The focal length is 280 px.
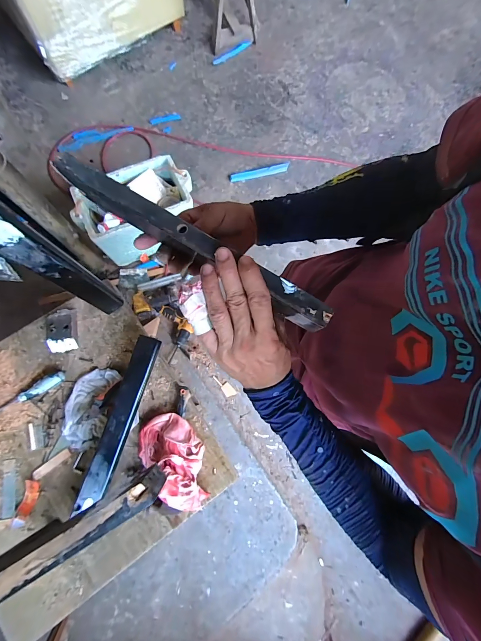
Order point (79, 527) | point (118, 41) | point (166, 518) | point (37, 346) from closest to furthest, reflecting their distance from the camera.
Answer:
1. point (79, 527)
2. point (166, 518)
3. point (37, 346)
4. point (118, 41)

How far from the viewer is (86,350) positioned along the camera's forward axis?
71.2cm

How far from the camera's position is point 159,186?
1155 mm

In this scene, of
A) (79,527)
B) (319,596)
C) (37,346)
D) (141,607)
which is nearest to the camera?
(79,527)

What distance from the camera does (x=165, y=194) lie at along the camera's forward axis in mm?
1175

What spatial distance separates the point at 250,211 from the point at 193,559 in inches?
49.23

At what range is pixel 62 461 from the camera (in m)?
0.651

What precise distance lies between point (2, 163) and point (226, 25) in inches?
60.88

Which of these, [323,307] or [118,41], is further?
[118,41]

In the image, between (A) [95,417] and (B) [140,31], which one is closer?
(A) [95,417]

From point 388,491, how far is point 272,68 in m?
2.037

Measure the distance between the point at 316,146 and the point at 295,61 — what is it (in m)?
0.571

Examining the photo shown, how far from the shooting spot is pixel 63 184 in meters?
1.458

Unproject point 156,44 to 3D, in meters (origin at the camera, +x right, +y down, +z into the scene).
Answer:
(-0.468, -1.550, 1.596)

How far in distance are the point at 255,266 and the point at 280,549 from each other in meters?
1.272

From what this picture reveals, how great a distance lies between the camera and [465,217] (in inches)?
7.53

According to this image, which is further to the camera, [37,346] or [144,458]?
[37,346]

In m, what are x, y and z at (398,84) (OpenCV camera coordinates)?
(0.882, -1.320, 1.590)

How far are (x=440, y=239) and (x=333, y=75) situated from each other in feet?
6.336

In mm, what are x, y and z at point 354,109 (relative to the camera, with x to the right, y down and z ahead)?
(621, -1149, 1546)

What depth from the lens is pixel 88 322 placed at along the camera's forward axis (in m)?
0.730

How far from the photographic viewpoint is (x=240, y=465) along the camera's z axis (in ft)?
3.707

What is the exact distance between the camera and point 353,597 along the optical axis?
47.24 inches
